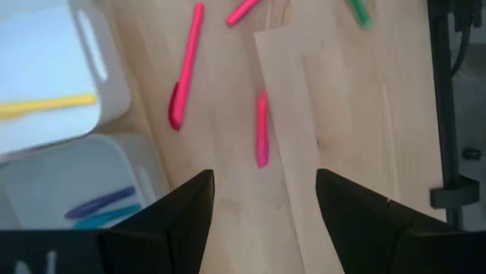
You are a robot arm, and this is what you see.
State which way the yellow marker at column 16, row 109 must move sideways for it to be horizontally centred in the photo.
=> right
Is the pink marker at column 178, row 102 offset to the left relative to the end effector? Yes or no?
=> Yes
Is advancing the gripper 300 millimeters enough to take its fingertips past the pink marker at column 178, row 102? Yes or no?
=> Yes
